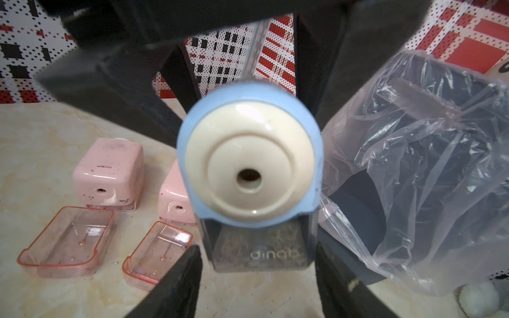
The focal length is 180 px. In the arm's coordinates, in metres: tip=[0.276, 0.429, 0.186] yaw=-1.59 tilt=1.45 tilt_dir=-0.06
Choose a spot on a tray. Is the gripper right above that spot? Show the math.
Tray: at (260, 253)
Spot straight below the gripper: (257, 257)
Gap right in the image ~ -0.003 m
Gap up in the image ~ -0.005 m, after correcting for the viewing angle (in raw pixels, the point is above the landing spot)
Image right, in the arm's axes = (cos(yaw), sin(yaw)) = (cos(-1.59), sin(-1.59)) = (-0.019, -1.000)
Image up, in the arm's axes = (-sin(yaw), cos(yaw)) = (1.000, -0.019)
Move = gap right * image right + gap up * image up = -0.003 * (-0.019, -1.000) + (-0.005) * (1.000, -0.019) = (-0.005, 0.003) m
New position = tip + move = (0.276, 0.429) + (-0.005, 0.003) = (0.271, 0.432) m
Length of the move = sqrt((-0.005)**2 + 0.003**2) = 0.006 m
Lined up (within 0.02 m)? 0.006 < 0.02, so yes
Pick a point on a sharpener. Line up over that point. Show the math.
Sharpener: at (249, 171)
Spot straight below the gripper: (257, 257)
Gap right in the image ~ -0.021 m
Gap up in the image ~ 0.000 m
Image right, in the arm's axes = (cos(yaw), sin(yaw)) = (cos(-1.59), sin(-1.59)) = (-0.019, -1.000)
Image up, in the arm's axes = (-sin(yaw), cos(yaw)) = (1.000, -0.019)
Move = gap right * image right + gap up * image up = -0.021 * (-0.019, -1.000) + 0.000 * (1.000, -0.019) = (0.000, 0.021) m
New position = tip + move = (0.276, 0.429) + (0.000, 0.021) = (0.276, 0.450) m
Length of the move = sqrt(0.000**2 + 0.021**2) = 0.021 m
Lined up before the move (within 0.02 m)? 0.021 >= 0.02, so no
